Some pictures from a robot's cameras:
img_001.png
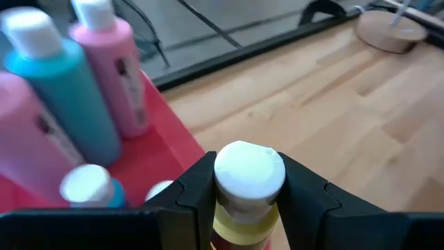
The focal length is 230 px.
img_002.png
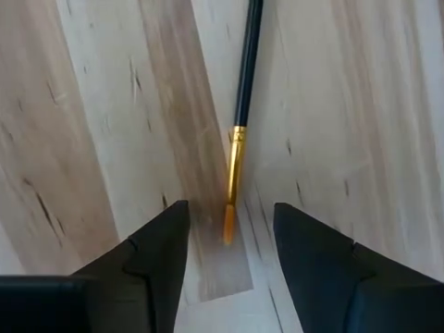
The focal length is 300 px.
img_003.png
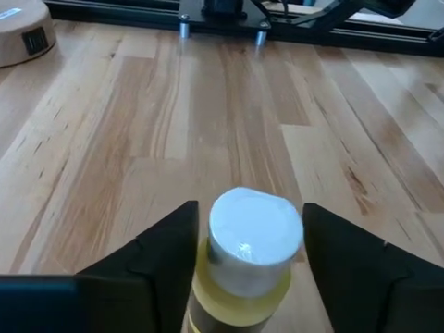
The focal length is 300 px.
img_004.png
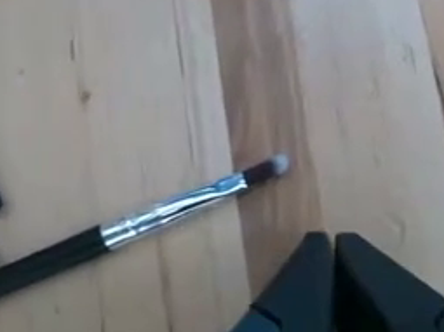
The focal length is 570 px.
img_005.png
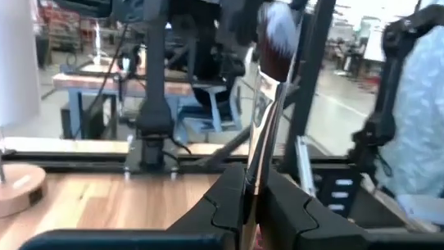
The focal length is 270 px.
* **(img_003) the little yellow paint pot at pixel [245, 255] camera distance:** 8 cm
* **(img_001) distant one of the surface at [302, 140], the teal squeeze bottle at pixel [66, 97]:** The surface at [302, 140]
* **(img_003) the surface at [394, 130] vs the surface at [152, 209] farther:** The surface at [394, 130]
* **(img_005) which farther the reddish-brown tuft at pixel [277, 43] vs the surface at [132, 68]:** The surface at [132, 68]
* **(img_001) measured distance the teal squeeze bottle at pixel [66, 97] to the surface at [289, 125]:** 27 cm
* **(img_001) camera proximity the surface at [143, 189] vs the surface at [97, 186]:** The surface at [97, 186]
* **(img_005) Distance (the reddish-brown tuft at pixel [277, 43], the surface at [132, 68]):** 162 cm
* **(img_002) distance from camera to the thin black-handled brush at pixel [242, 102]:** 10 cm
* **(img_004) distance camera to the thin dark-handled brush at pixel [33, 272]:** 11 cm
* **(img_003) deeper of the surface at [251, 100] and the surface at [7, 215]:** The surface at [251, 100]
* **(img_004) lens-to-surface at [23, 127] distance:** 12 cm
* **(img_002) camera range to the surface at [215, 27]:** 10 cm
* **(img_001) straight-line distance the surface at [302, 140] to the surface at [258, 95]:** 10 cm
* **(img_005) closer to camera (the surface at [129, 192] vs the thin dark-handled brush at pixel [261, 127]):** The thin dark-handled brush at pixel [261, 127]
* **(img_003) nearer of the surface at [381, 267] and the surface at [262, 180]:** The surface at [381, 267]
